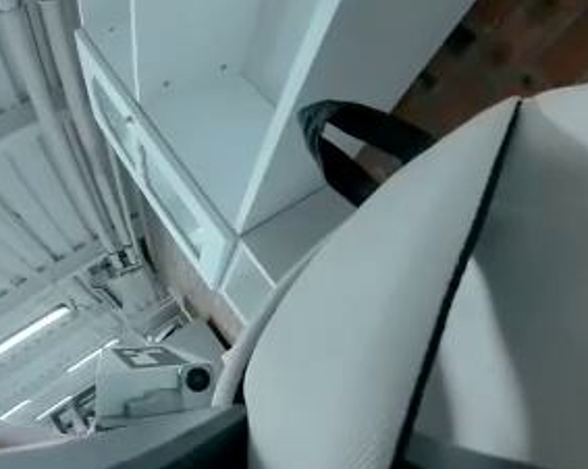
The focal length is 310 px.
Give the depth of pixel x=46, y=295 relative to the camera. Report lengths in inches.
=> Looks like 109.5 in.
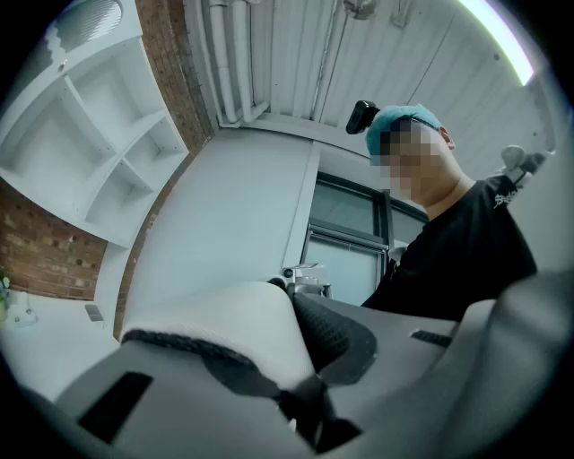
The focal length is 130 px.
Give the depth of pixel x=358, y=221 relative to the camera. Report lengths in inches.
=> Looks like 57.2 in.
